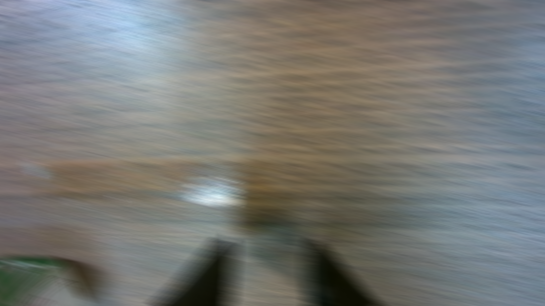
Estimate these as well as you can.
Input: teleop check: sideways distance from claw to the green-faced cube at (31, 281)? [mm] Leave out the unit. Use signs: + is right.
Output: -98
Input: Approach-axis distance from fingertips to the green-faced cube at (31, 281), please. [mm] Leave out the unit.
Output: 8
